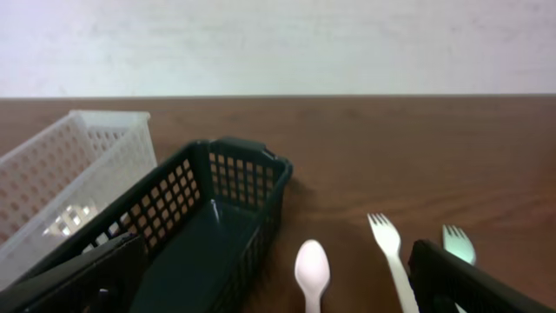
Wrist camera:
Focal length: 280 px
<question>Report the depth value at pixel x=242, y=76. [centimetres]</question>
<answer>about 58.3 cm</answer>
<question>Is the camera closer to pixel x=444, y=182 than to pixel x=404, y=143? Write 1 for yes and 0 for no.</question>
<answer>1</answer>
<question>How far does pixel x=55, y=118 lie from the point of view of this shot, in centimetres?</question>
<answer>about 57.3 cm</answer>
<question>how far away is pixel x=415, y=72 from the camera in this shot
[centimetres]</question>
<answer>about 54.5 cm</answer>
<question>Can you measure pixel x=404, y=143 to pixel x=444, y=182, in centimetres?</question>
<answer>about 9.5 cm</answer>
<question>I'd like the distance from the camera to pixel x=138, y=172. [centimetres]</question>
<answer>about 35.1 cm</answer>
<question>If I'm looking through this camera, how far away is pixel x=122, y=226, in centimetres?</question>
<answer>about 25.3 cm</answer>
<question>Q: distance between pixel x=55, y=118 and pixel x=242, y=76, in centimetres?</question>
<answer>about 39.5 cm</answer>
